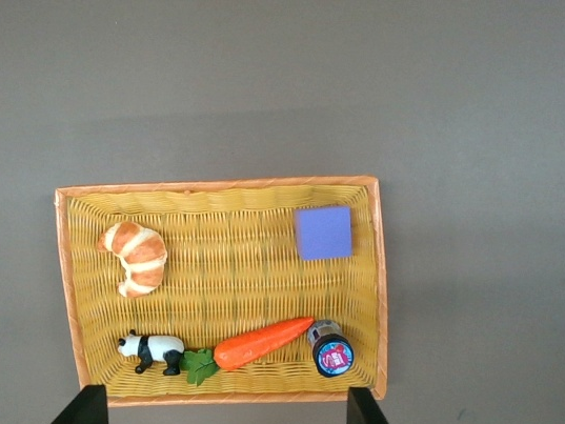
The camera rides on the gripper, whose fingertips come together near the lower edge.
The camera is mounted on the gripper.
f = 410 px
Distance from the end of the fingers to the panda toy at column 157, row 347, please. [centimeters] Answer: around 40.4 cm
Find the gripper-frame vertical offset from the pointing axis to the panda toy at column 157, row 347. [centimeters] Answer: down by 9.3 cm
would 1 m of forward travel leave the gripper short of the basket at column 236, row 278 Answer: no
